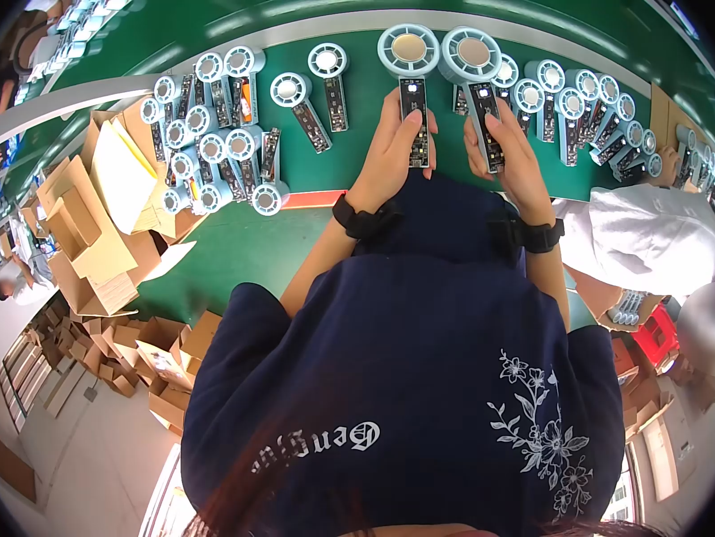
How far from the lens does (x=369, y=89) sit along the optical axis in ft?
1.330

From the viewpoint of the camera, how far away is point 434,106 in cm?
38.8

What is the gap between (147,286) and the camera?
1646mm

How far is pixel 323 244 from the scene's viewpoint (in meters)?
0.319

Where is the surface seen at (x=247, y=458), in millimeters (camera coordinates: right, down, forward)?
(-72, 126, 139)

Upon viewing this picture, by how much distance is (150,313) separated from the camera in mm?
1880

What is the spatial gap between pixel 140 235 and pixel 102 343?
87.41 inches

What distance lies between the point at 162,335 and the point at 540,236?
102.90 inches

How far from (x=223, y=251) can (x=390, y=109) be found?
1.472 metres

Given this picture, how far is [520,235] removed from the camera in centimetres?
28.6

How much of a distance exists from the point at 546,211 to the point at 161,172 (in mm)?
726

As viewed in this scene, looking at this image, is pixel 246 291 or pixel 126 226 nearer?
pixel 246 291

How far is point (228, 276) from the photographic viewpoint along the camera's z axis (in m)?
1.516

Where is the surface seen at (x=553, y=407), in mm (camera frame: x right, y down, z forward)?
(156, 109, 154)

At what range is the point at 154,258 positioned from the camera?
1.023 meters

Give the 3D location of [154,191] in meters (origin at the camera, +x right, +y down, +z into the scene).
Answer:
(-0.509, -0.196, 0.528)

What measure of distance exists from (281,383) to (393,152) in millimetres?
221

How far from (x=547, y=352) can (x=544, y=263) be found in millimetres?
125

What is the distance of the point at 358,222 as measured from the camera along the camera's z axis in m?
0.299
